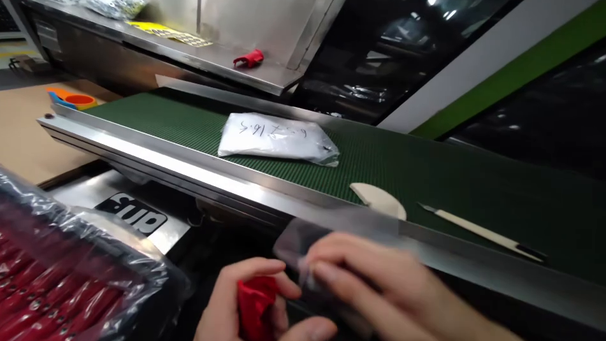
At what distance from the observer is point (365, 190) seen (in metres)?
0.377

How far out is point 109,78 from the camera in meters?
0.613

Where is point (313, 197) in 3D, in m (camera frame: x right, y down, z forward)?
(0.013, 0.055, 0.334)

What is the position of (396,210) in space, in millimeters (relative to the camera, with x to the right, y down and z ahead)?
(137, 78, 364)

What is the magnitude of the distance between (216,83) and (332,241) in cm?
62.0

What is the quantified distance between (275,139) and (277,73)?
0.241 meters

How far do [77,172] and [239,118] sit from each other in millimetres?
474

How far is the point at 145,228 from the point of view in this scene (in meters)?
0.418

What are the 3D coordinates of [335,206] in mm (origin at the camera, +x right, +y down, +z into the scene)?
(46, 70, 336)

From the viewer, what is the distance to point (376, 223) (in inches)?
13.20

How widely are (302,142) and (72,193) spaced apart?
58.9cm

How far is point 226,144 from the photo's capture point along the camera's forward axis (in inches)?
14.42

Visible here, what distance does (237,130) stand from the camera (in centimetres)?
39.6

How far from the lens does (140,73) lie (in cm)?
56.8

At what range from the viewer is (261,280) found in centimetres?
16.1

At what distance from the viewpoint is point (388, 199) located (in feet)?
1.226
